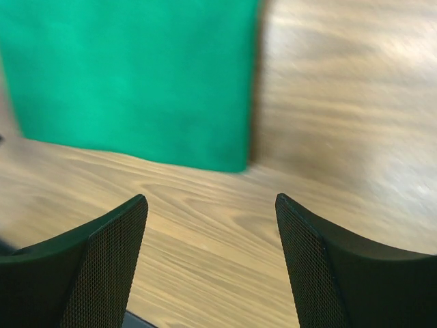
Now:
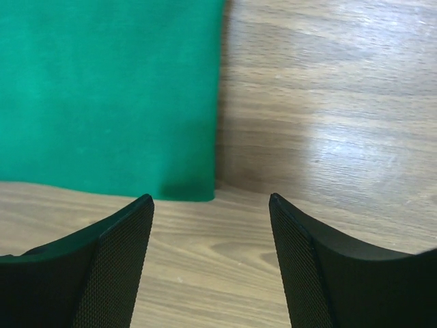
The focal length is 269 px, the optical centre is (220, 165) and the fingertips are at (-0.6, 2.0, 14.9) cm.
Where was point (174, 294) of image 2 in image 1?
[199, 261]
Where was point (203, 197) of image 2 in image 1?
[235, 169]
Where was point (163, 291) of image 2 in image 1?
[190, 256]
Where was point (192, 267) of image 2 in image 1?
[216, 236]
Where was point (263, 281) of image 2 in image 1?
[277, 259]
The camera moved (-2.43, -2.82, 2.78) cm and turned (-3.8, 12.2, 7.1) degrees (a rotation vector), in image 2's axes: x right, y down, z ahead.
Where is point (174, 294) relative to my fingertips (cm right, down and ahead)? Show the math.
In image 1: (199, 261)
Lens distortion: small
Without the rotation = (199, 261) rotated by (3.8, -12.2, -7.1) degrees = (152, 250)
Parallax in y = 250 − 294 = -44 px
Pixels from centre = 250 − 165 = 85 px
Depth = (focal length × move down − pixels from centre × move ahead) ÷ parallax = (269 × (-2.82) − 85 × 2.78) ÷ (-44) = (-758.58 − 236.3) ÷ (-44) = -994.88 ÷ (-44) = 22.6 cm
Right of the camera ≈ -3.9 cm
Down from the camera ≈ 11.0 cm
From the fingertips = (right, down, depth) − fingertips = (-3.9, 11.0, 22.6) − (-0.6, 2.0, 14.9) = (-3.3, 9.0, 7.7) cm
Between the fingers? no
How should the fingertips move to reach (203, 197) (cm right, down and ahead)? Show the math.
In image 1: (235, 169)
Lens distortion: small
Without the rotation = (235, 169) rotated by (3.8, -12.2, -7.1) degrees = (177, 153)
Parallax in y = 153 − 197 = -44 px
Pixels from centre = 153 − 165 = -12 px
Depth = (focal length × move down − pixels from centre × move ahead) ÷ parallax = (269 × (-2.82) − (-12) × 2.78) ÷ (-44) = (-758.58 − (-33.36)) ÷ (-44) = -725.22 ÷ (-44) = 16.5 cm
Right of the camera = (x − centre x) × depth ÷ focal length = (203 − 220) × 16.5 ÷ 269 = -1.0 cm
Down from the camera = (y − centre y) × depth ÷ focal length = (197 − 165) × 16.5 ÷ 269 = 2.0 cm
From the fingertips = (right, down, depth) − fingertips = (-1.0, 2.0, 16.5) − (-0.6, 2.0, 14.9) = (-0.4, 0.0, 1.6) cm
Between the fingers? maybe
